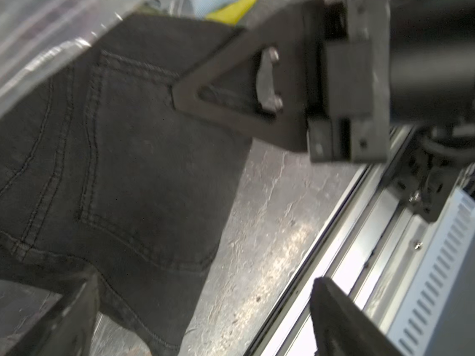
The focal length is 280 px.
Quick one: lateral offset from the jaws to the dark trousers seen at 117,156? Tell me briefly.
Roughly 2.0 inches to the left.
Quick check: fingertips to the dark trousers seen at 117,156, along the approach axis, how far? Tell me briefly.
Roughly 3.6 inches.
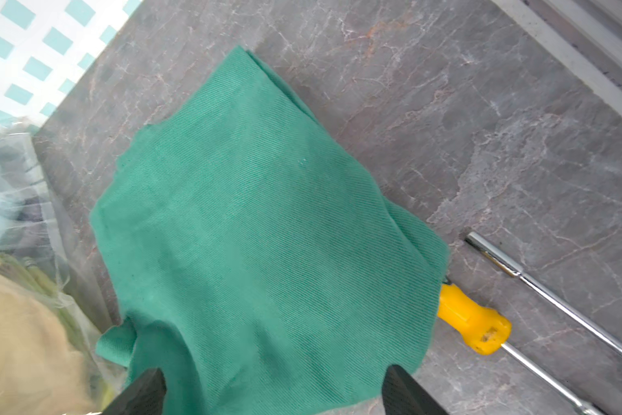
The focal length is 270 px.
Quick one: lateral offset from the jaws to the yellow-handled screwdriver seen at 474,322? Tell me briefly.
Roughly 4.7 inches to the right.
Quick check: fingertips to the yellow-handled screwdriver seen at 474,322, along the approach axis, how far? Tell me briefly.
Roughly 2.4 inches.
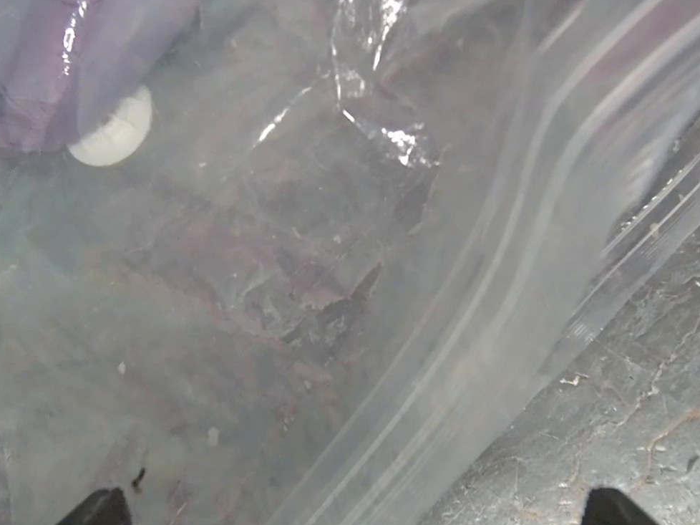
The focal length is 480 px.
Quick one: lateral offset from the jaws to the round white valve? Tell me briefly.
Roughly 5.0 inches to the left.
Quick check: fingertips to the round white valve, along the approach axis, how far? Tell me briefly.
Roughly 8.1 inches.
